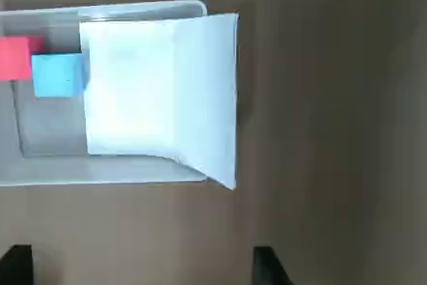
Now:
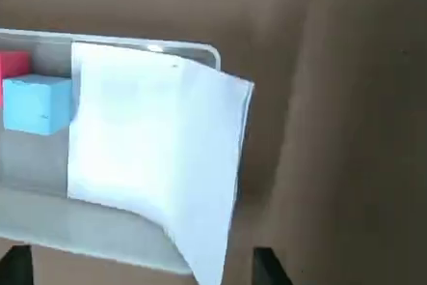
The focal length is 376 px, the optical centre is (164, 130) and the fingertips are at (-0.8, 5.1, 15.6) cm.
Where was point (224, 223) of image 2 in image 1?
[230, 129]
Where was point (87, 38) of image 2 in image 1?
[93, 12]
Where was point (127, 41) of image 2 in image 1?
[127, 8]
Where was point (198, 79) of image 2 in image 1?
[188, 28]
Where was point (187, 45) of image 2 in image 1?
[178, 3]
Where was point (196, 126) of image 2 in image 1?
[193, 63]
